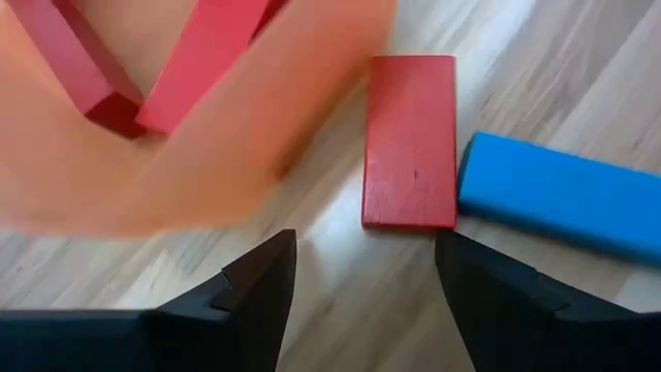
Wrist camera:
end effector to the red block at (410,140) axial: 1 cm.
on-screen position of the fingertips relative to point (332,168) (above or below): Below.
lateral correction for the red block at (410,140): Right.
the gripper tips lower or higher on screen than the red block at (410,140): Lower.
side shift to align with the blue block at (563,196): 6 cm to the right.
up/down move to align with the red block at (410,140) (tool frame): 3 cm up.
